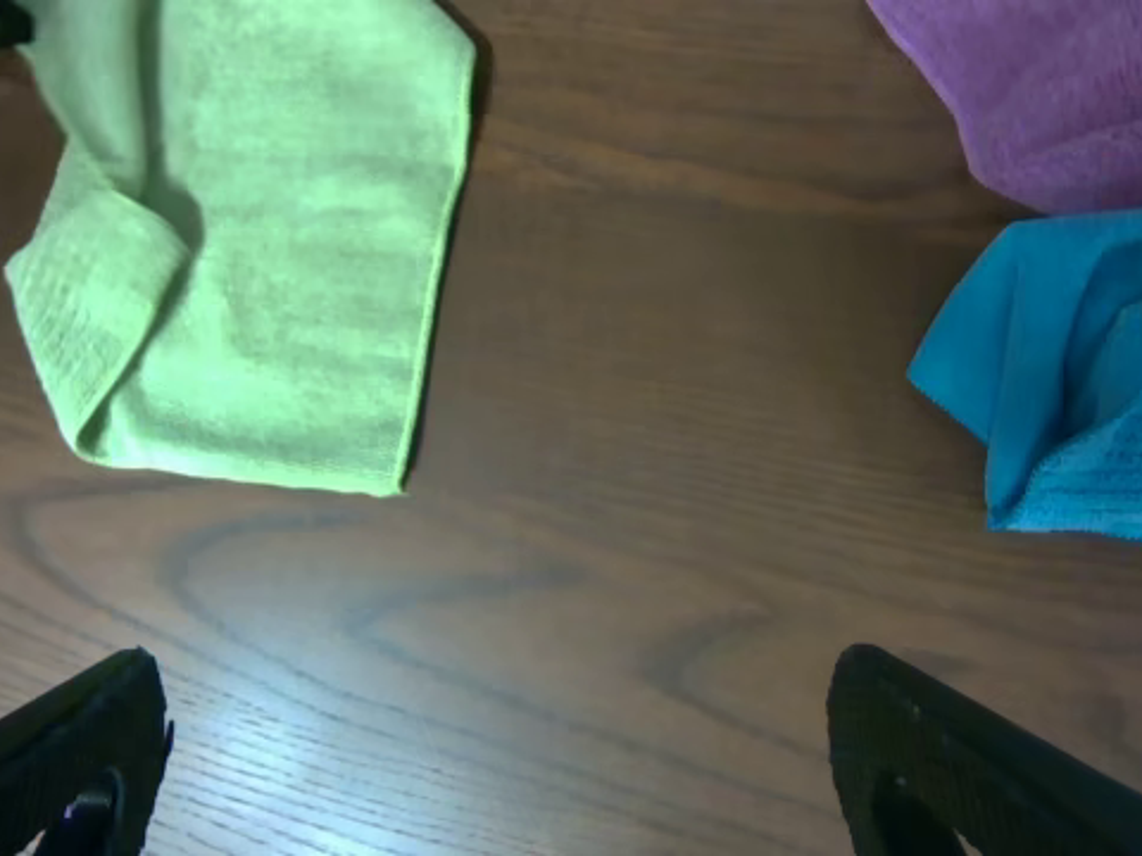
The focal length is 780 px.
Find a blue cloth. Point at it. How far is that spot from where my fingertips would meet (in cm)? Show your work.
Where the fingertips would meet: pixel (483, 707), depth ≈ 9.5 cm
Blue cloth: pixel (1088, 348), depth ≈ 28.7 cm
Forward = object depth - fingertip depth = 28.7 - 9.5 = 19.2 cm
Right of the fingertips ≈ 22.7 cm
Down from the fingertips ≈ -6.3 cm
Straight-line distance = √(forward² + right² + down²) = √(19.2² + 22.7² + (-6.3)²) = 30.4 cm
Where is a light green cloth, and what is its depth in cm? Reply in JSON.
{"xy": [224, 272], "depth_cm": 39.7}
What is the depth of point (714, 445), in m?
0.345
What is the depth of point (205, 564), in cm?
37.4
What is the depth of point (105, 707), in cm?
8.1
